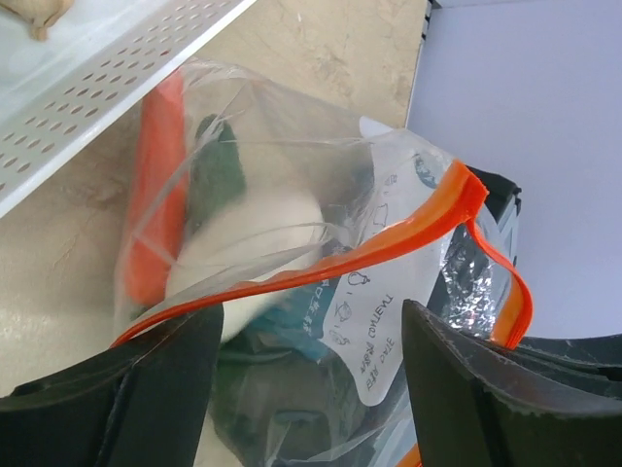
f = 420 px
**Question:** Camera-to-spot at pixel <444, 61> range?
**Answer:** 71.1 cm

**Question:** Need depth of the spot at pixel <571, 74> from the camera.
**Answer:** 59.1 cm

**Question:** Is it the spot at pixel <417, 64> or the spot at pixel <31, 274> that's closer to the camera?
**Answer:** the spot at pixel <31, 274>

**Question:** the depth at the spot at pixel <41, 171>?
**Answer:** 20.7 cm

